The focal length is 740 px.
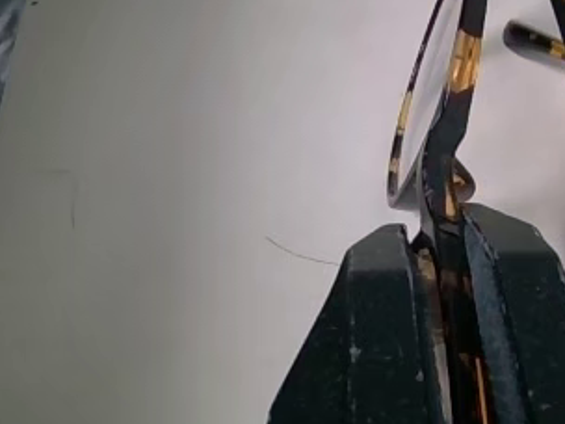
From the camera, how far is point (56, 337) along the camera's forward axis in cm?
14.8

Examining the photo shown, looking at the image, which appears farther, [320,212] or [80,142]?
[80,142]

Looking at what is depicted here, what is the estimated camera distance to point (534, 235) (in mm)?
80

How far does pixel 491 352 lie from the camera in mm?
70

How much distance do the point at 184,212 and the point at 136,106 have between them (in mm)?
38

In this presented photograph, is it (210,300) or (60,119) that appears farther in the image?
(60,119)

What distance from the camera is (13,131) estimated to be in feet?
0.622

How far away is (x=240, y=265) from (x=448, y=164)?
0.057 meters

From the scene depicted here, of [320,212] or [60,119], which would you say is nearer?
[320,212]

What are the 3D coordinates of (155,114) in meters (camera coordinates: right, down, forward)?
(-0.029, -0.023, 0.176)

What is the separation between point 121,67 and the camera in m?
0.190

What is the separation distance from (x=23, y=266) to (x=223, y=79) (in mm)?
61

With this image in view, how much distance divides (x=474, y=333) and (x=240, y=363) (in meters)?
0.061

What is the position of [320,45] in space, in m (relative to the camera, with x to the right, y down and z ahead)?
(0.009, -0.039, 0.171)

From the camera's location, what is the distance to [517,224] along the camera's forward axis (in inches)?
3.29

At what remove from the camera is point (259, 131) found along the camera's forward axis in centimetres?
16.2

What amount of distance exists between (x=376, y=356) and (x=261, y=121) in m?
0.103

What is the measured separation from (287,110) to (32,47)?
8.5cm

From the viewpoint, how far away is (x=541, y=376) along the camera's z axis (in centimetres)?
6.3

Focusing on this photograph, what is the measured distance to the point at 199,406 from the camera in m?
0.129

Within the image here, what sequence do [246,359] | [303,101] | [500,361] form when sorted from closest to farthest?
1. [500,361]
2. [246,359]
3. [303,101]

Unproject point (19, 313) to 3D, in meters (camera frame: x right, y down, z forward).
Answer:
(-0.053, 0.020, 0.155)

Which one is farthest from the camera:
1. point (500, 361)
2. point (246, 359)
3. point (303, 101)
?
point (303, 101)
